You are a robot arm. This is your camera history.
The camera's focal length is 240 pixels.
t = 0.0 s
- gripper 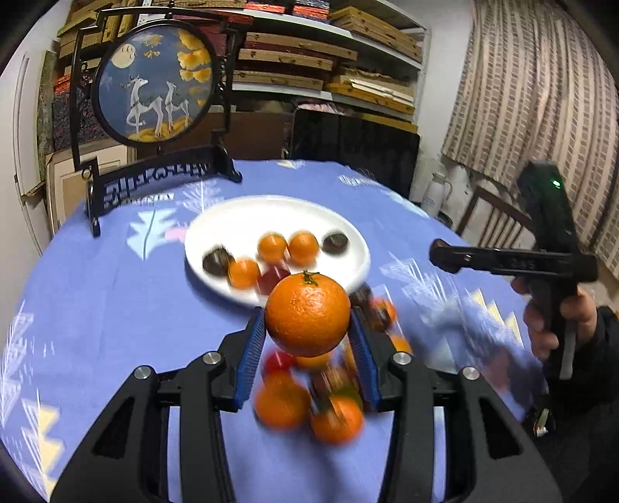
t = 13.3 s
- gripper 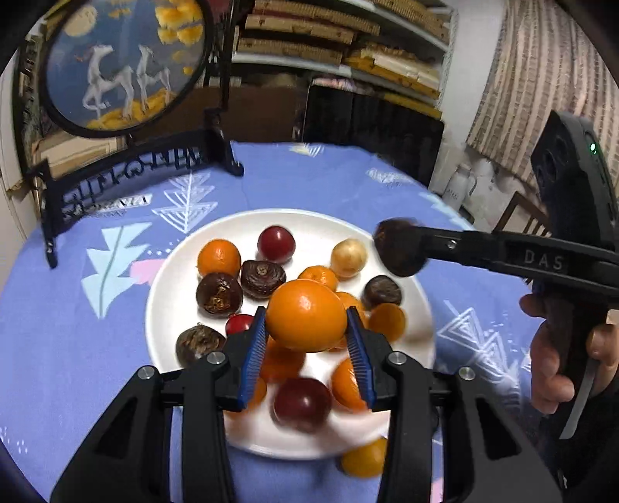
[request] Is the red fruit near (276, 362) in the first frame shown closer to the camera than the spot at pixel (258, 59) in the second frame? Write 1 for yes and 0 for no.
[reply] 1
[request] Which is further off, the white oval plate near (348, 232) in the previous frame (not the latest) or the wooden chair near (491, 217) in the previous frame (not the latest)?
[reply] The wooden chair
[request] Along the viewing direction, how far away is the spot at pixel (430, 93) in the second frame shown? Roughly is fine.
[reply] 1149 mm
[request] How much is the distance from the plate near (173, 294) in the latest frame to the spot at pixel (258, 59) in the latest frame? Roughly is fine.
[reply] 1161 mm
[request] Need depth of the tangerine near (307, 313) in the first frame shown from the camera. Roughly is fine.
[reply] 104 mm
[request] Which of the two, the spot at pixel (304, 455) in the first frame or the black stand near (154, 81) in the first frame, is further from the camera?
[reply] The black stand near (154, 81) in the first frame
